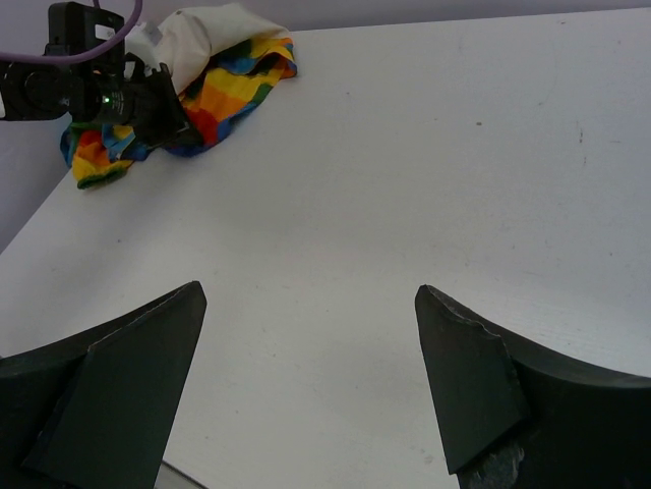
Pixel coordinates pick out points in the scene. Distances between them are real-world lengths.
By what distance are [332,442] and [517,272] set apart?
23.5 centimetres

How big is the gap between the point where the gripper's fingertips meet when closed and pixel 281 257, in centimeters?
33.6

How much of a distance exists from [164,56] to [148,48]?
21.8 cm

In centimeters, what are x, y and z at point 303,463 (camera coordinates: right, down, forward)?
(-2.0, 19.1, 35.6)

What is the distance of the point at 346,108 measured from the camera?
1.906 ft

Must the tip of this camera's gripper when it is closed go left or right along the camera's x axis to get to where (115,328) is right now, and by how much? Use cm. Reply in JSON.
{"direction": "left", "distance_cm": 4.5}

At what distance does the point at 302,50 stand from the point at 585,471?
750 millimetres

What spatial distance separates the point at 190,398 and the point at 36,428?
39.5 cm

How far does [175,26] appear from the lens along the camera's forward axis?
0.69m

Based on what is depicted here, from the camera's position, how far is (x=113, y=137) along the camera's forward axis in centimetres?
70.6

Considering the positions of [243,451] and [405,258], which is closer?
[243,451]

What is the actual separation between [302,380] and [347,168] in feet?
0.89

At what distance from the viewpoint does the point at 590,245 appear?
371 millimetres

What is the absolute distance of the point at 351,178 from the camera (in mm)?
509

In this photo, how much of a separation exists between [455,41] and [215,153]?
0.40 meters

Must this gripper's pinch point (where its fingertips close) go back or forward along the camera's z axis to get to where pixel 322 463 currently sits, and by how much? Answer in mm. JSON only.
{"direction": "forward", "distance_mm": 201}

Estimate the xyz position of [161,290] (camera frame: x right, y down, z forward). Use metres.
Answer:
(-0.214, 0.052, 0.517)

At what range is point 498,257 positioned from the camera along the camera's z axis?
39.4 cm

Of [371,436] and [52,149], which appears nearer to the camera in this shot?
[371,436]

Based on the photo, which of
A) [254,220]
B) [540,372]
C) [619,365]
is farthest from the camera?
[254,220]

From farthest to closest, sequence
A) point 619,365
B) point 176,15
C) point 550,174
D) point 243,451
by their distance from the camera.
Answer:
point 176,15 > point 550,174 > point 243,451 > point 619,365

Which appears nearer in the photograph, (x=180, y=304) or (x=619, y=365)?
(x=180, y=304)

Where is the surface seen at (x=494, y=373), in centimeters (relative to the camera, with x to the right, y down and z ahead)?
(3.5, 2.6, 8.3)

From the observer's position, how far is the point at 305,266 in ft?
1.52

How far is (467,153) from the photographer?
470 mm

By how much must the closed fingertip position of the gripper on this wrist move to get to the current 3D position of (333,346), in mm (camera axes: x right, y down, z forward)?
(14, 81, 253)

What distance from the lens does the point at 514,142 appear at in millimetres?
457
